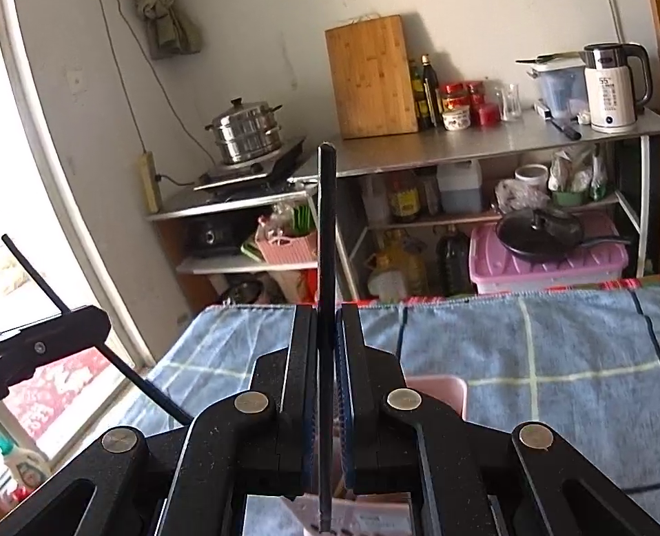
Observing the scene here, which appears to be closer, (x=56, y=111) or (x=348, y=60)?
(x=56, y=111)

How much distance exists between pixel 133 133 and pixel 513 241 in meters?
1.425

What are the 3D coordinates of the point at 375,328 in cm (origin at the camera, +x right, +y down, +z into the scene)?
(6.4, 8.6, 58.9)

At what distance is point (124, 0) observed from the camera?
1323mm

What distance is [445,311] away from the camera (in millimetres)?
577

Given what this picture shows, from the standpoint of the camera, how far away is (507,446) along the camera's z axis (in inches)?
2.89

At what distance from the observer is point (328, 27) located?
4.723 ft

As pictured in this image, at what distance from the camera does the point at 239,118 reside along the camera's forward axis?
4.611 feet

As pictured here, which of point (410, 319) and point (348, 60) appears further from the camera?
point (348, 60)

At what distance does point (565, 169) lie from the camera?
1.289 meters

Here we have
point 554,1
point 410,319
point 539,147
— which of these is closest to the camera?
point 410,319

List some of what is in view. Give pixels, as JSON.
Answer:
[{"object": "pink caddy", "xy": [437, 393]}]

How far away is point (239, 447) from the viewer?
0.239 ft

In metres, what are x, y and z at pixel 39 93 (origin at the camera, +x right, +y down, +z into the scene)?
(-0.980, -0.551, 1.087)

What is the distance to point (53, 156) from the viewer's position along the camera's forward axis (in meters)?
1.187

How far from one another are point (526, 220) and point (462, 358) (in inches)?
37.73

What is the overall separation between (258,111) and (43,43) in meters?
0.838

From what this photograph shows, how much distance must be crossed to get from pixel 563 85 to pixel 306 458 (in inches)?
54.94
